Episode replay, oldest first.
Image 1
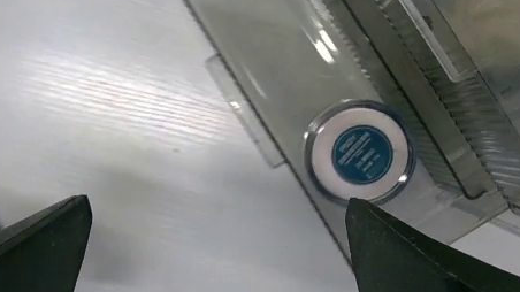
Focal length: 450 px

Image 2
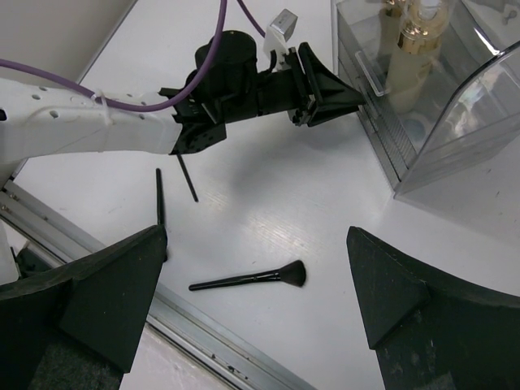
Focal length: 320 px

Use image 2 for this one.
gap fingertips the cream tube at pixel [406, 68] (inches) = 11.3
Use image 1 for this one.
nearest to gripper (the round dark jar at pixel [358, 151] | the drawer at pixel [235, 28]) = round dark jar
